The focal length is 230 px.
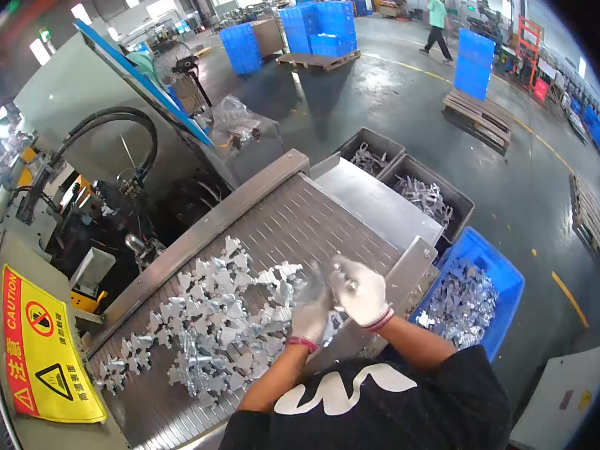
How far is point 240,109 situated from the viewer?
1405 mm

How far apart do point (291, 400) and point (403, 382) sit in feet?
0.590

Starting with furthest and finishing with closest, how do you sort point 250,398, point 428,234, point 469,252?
point 428,234, point 469,252, point 250,398

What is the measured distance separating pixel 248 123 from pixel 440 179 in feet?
3.957

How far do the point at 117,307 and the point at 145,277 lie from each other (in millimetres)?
192

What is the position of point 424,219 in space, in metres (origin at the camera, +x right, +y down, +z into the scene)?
(0.600, -0.033, 0.996)

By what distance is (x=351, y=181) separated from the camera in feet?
3.735

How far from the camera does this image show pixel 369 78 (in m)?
2.987

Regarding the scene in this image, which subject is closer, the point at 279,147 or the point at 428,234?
the point at 428,234

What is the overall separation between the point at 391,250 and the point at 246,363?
21.67 inches

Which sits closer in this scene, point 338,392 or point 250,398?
point 338,392

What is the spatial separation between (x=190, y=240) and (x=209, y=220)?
10.1cm

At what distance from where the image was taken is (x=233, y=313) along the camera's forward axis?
1.966 feet

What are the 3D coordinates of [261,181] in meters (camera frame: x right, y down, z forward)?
(-0.146, -0.168, 0.854)

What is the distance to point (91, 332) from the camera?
57.9 centimetres

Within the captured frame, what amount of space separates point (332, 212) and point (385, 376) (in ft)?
1.875

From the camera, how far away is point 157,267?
2.270ft

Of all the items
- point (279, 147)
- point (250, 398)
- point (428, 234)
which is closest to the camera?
point (250, 398)

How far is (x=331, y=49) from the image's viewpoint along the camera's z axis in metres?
3.197

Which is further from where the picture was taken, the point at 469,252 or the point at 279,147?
the point at 279,147

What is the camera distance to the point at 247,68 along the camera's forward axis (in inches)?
128.54

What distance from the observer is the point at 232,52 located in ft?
10.165

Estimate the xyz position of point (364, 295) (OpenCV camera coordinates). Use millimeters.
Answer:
(120, 128, 397)
